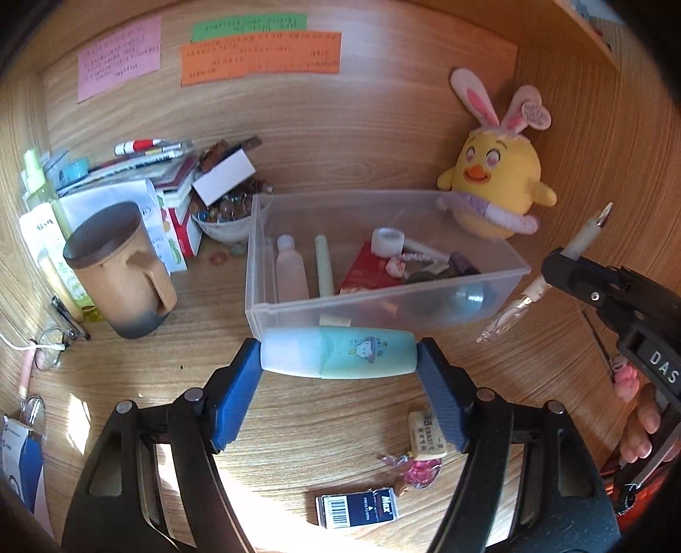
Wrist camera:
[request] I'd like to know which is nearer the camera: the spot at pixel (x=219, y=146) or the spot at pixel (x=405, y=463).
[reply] The spot at pixel (x=405, y=463).
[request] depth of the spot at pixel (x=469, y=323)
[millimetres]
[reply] ~256 millimetres.
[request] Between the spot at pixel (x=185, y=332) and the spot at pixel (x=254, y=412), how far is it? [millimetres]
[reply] ~111 millimetres.
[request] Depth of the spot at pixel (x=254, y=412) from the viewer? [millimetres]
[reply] ~178 millimetres.
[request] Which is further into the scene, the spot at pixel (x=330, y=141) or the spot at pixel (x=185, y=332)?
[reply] The spot at pixel (x=330, y=141).
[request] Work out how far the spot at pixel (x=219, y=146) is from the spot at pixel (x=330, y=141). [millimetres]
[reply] ~159 millimetres.
